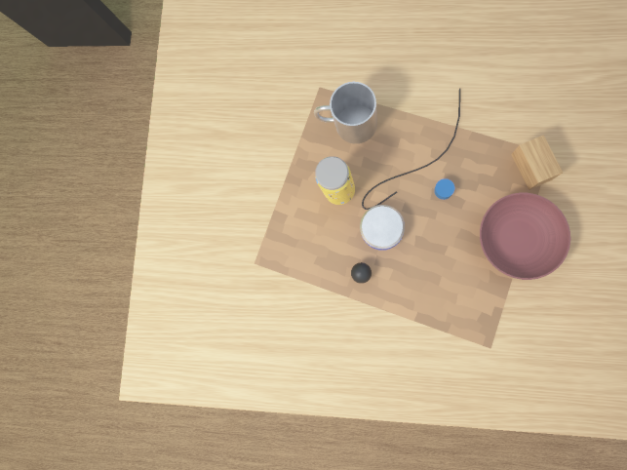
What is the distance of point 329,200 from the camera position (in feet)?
3.009

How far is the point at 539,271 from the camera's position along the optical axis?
32.74 inches

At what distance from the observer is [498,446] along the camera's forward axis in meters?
1.635

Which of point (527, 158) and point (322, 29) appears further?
point (322, 29)

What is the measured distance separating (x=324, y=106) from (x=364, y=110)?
11.4 cm

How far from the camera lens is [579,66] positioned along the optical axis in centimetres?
89.2

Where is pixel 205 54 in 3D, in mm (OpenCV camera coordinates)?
(-235, -395, 1023)

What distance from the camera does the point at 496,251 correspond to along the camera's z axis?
34.04 inches

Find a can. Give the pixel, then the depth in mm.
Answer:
(382, 227), 877 mm

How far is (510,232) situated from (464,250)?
0.301 ft

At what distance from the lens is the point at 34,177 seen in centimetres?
206.0

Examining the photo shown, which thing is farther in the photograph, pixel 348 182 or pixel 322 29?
pixel 322 29

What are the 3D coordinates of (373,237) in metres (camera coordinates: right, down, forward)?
(0.115, 0.004, 0.878)

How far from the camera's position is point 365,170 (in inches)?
36.71

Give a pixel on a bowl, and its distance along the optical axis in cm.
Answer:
(525, 236), 86.3 cm

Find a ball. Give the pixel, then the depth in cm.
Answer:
(361, 272), 86.8 cm

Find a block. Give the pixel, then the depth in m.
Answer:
(536,162), 0.824 m

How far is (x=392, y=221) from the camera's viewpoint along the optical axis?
87.6cm

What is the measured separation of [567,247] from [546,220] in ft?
0.205

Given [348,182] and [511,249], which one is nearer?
[348,182]

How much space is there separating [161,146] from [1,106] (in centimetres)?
158.9
